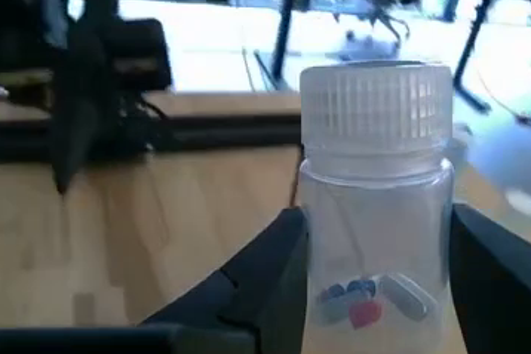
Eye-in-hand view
will need to grip the cap located at (x=376, y=104), how wide is it
1: 2.9 cm 2: 4.7 cm 3: 7.7 cm 4: 1.8 cm
4

Please, the length of the cap located at (x=376, y=104)?
1: 3.1 cm 2: 1.6 cm
1

From the camera, how far is the cap located at (x=376, y=104)?
1: 9.2 cm 2: 87.4 cm 3: 19.5 cm 4: 41.2 cm
1

